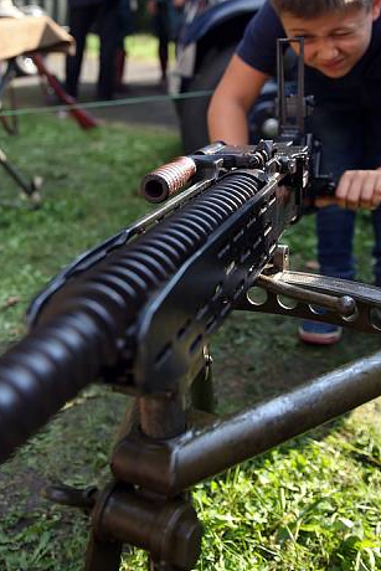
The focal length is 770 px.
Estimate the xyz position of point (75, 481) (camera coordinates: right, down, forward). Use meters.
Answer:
(-0.36, 0.60, 2.43)

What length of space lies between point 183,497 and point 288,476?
4.07 feet

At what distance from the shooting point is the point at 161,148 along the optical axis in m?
6.60

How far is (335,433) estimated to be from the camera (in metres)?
2.63

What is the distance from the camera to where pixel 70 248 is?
14.2 ft

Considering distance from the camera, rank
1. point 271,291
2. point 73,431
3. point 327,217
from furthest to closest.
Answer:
point 327,217
point 73,431
point 271,291

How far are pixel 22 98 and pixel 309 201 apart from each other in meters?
9.36

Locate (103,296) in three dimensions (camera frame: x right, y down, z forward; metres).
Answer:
(-0.11, 0.01, 0.99)

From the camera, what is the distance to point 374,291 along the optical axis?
1765 mm

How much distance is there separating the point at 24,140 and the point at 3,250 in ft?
9.92

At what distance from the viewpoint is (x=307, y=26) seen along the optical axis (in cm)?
208

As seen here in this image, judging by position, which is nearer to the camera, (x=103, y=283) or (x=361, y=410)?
(x=103, y=283)

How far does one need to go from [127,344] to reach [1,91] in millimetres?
3983

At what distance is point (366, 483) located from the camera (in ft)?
7.86

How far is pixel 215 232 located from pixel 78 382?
1.29ft

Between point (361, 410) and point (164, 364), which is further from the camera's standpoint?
point (361, 410)

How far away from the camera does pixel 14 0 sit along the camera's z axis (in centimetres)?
1092

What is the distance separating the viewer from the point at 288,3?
79.8 inches

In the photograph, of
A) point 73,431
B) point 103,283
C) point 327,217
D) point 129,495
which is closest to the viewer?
point 103,283

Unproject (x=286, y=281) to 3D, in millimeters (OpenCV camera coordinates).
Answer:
(218, -12, 1796)

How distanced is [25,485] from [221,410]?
722 mm

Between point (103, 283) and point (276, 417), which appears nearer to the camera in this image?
point (103, 283)

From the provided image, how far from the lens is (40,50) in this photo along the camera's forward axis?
4.90m
